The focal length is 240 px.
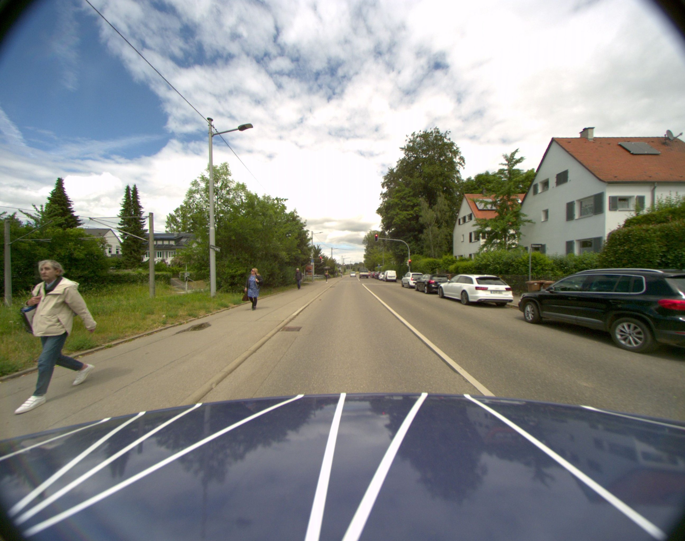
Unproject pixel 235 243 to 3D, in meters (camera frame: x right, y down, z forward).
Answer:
(-6.66, -1.82, 14.79)

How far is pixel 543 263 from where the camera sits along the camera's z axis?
1312cm

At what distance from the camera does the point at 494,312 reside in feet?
33.4

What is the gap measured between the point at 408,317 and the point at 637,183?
60.5 feet

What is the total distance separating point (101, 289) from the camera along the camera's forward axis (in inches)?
1018

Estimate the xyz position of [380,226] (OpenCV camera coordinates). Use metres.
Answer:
(8.63, -10.76, 55.78)

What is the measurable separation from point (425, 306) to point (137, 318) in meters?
11.1

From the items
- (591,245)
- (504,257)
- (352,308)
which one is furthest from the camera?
(591,245)

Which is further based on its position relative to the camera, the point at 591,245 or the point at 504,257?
the point at 591,245

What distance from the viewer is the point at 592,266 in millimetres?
13234

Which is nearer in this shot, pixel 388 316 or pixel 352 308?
pixel 388 316

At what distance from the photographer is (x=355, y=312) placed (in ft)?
31.7

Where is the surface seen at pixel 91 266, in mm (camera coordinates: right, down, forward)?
(-27769, -769, 26510)

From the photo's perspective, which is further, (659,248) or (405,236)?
(405,236)

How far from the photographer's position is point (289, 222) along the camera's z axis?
26.7m

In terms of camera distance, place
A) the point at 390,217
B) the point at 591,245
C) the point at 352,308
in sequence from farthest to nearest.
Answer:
the point at 390,217 → the point at 591,245 → the point at 352,308

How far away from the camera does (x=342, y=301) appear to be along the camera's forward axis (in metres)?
13.4

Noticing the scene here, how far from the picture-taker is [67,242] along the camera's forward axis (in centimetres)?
2262

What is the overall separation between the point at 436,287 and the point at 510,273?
4.57 meters

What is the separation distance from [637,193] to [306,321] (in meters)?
22.0

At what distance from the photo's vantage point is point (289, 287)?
22.3m

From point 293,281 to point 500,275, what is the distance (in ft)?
58.6

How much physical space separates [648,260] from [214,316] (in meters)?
14.4
